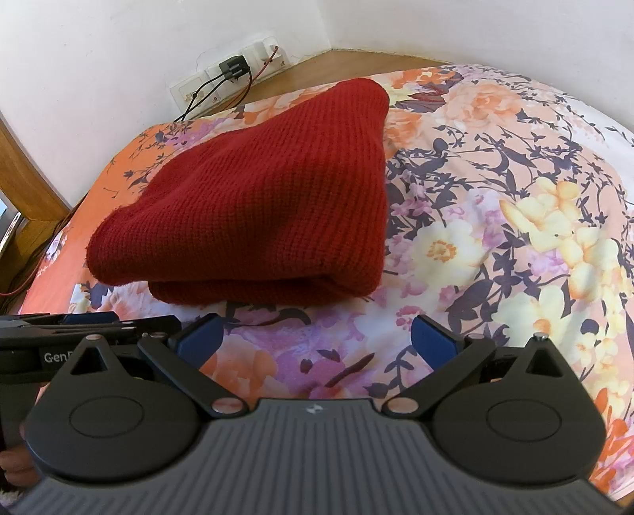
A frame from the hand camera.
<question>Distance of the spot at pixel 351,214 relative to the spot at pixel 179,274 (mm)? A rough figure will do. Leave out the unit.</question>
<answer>115</answer>
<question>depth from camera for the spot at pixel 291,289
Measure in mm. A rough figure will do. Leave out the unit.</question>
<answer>195</answer>
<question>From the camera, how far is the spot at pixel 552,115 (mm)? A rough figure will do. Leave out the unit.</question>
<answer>251</answer>
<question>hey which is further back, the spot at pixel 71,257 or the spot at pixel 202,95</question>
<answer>spot at pixel 202,95</answer>
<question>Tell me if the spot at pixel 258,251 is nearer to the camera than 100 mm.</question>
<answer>No.</answer>
